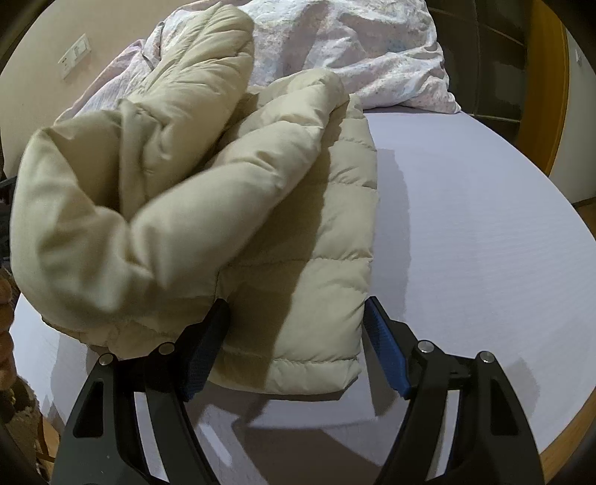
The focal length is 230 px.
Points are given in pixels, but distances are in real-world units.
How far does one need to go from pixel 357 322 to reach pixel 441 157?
23.2 cm

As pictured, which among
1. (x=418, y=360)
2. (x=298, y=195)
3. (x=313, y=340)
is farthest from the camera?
(x=298, y=195)

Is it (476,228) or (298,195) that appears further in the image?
(476,228)

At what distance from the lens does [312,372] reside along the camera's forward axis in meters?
0.09

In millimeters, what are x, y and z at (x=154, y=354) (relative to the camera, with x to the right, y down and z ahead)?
(-51, 40, 63)

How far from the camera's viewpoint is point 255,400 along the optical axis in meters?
0.10

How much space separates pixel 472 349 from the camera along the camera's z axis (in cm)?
9.4

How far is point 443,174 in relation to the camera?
0.20m

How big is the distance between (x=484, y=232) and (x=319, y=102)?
161mm

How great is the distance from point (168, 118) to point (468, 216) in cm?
22.2

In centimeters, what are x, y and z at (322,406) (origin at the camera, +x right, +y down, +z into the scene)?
(1.3, 8.5, 9.7)

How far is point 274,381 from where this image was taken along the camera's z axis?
9.2 cm

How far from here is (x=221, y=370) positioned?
0.330 feet

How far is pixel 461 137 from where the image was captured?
0.828 ft

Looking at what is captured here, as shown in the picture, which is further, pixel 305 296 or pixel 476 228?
pixel 476 228

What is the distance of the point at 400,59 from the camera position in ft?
0.95

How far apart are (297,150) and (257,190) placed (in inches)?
1.03

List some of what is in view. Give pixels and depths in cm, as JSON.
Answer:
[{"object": "jacket", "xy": [305, 261], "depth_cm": 10.9}]
